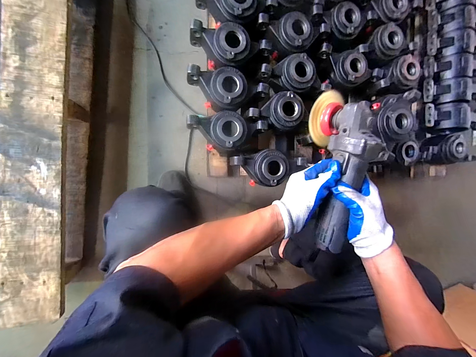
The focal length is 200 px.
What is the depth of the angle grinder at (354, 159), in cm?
36.0
